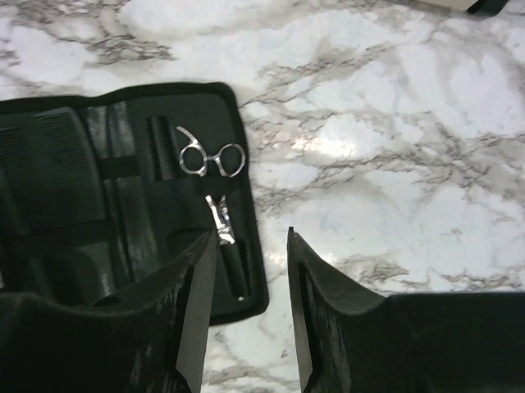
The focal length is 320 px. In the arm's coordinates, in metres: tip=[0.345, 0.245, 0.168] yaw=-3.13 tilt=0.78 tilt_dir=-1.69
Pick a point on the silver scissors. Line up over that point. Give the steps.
Silver scissors: at (219, 210)
Going straight down, the gripper lands at: (237, 205)
Error right in the image: about -0.016 m
Error up in the image: about -0.005 m
Image right, in the arm's axes = (cos(yaw), sin(yaw)) = (cos(-3.13), sin(-3.13)) = (-1.000, -0.012)
Image up, in the arm's axes = (-sin(yaw), cos(yaw)) = (0.012, -1.000)
Move = error right * image right + error up * image up = -0.016 * (-1.000, -0.012) + (-0.005) * (0.012, -1.000) = (0.016, 0.005) m
Goal = tip + move = (0.345, 0.245) + (0.016, 0.005) = (0.361, 0.250) m
Length of the move = sqrt(0.016^2 + 0.005^2) = 0.017 m
Lined up before moving (within 0.02 m)? 0.017 < 0.02, so yes
